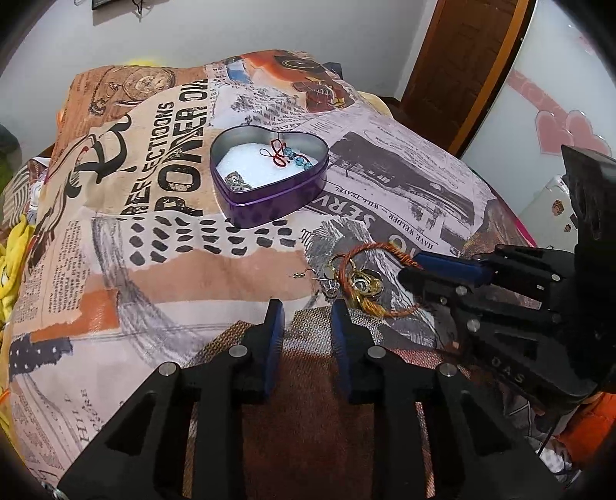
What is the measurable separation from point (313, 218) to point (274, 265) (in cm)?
5.0

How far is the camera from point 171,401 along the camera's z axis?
5.1 cm

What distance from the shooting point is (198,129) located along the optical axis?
20.8 centimetres

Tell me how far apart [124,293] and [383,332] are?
144 mm

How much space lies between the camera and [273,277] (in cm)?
14.2

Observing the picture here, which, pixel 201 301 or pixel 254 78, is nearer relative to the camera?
pixel 201 301

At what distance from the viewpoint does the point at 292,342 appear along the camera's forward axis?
0.368 ft

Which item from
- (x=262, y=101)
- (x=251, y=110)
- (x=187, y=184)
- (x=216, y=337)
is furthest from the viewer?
(x=262, y=101)

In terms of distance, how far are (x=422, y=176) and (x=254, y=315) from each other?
0.224 meters

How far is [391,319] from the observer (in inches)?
5.20

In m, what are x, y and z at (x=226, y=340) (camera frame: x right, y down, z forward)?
(-0.037, 0.041, 0.096)

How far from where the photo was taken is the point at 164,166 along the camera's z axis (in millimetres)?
173

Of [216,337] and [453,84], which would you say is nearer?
[216,337]

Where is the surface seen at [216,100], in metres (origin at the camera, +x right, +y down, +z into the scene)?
(-0.123, -0.198, 0.255)

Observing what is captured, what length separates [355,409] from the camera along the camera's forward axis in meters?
0.092

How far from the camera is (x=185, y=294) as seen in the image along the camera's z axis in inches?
4.17

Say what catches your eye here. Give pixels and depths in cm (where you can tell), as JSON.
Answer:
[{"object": "printed cloth", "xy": [154, 269], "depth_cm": 11.4}, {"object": "wooden door", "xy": [461, 65]}, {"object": "purple heart-shaped tin", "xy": [270, 208], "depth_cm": 16.3}, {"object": "small earring hook", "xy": [303, 273], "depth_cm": 15.0}, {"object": "orange braided bracelet", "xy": [343, 274]}]

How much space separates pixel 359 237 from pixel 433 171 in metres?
0.158
